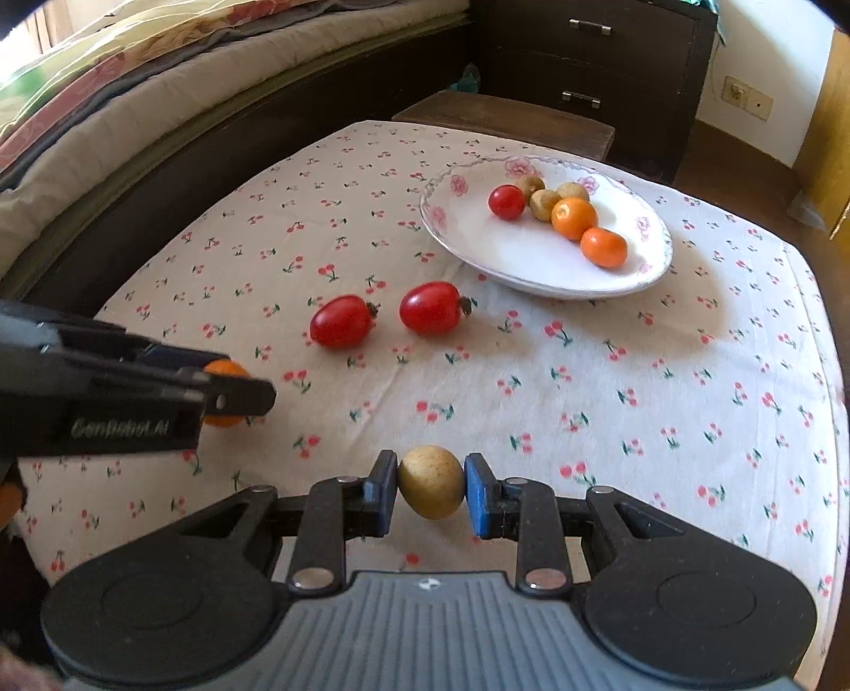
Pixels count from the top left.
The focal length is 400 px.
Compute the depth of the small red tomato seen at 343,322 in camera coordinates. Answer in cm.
Maybe 21.4 cm.
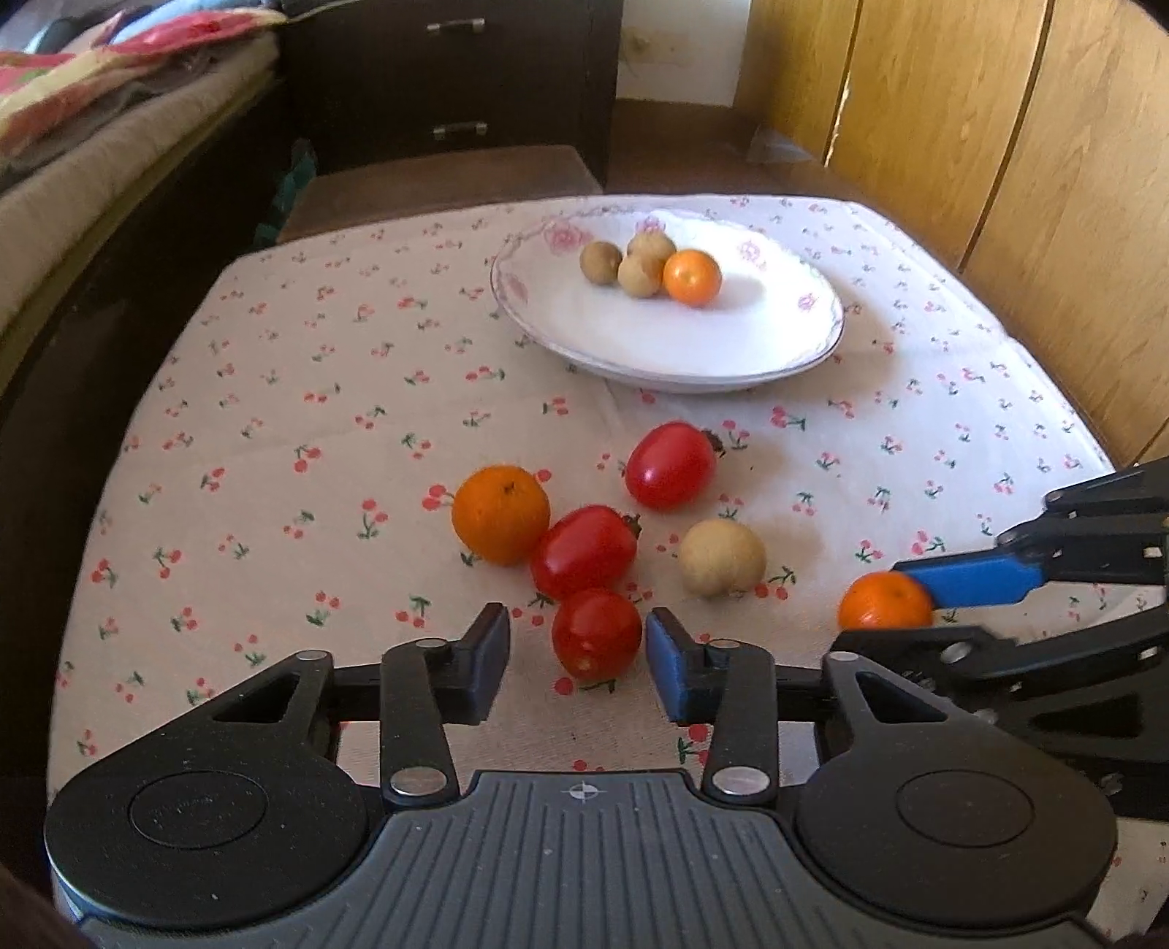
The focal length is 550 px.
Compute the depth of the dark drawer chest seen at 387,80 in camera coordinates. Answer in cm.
Maybe 65.6 cm.
